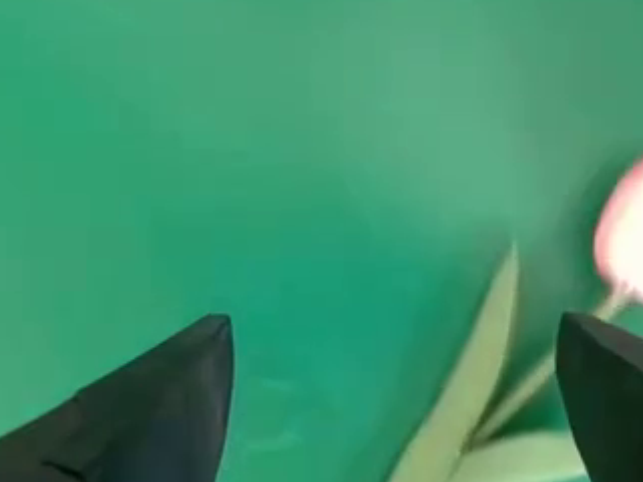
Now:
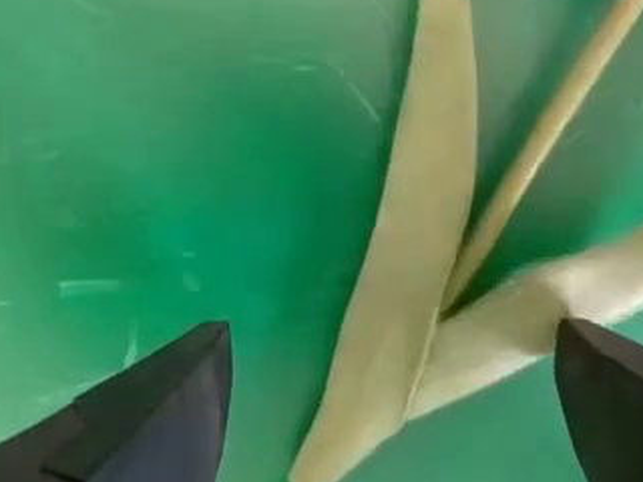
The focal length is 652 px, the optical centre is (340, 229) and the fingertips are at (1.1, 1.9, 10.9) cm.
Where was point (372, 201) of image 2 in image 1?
[443, 373]
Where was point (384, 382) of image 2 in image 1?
out of view
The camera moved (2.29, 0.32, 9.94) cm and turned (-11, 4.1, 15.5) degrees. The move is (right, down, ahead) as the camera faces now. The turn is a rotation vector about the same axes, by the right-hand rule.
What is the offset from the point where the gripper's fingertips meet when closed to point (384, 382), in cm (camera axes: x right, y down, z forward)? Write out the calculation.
Same point in image 1: out of view, so can't triangulate
Depth by eye ≈ 12.6 cm
Right of the camera = (x - centre x) × depth / focal length = (384 - 340) × 12.6 / 652 = 0.9 cm
Down from the camera = (y - centre y) × depth / focal length = (382 - 229) × 12.6 / 652 = 3.0 cm
Offset = (right, down, depth) - fingertips = (0.9, 3.0, 12.6) - (1.1, 1.9, 10.9) = (-0.2, 1.1, 1.7) cm
Is that point where the fingertips would close? maybe
